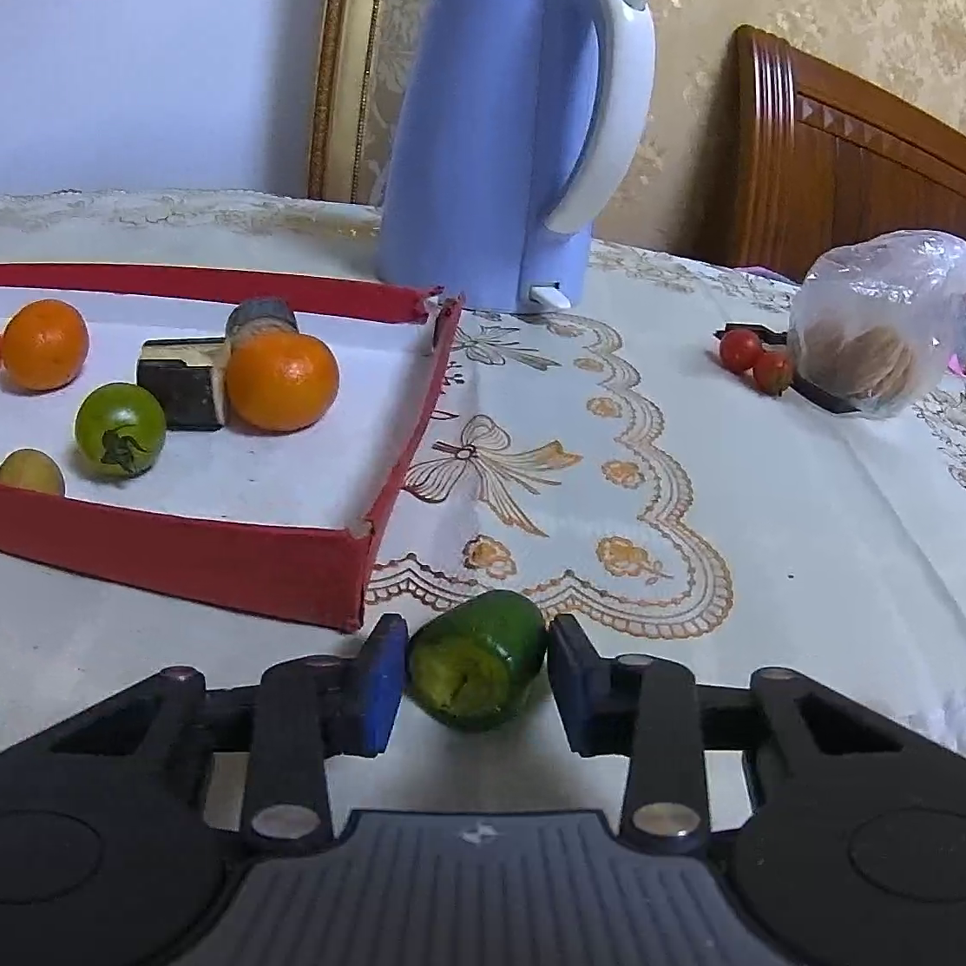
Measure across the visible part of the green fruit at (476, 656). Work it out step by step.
Physical size ~ 3.4 cm
Edge pixels: (473, 731), (479, 595)
Size in the image = sqrt((479 - 473)**2 + (731 - 595)**2) = 136 px
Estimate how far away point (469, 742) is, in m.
0.149
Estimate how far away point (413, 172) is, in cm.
37.7
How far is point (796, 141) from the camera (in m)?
0.852
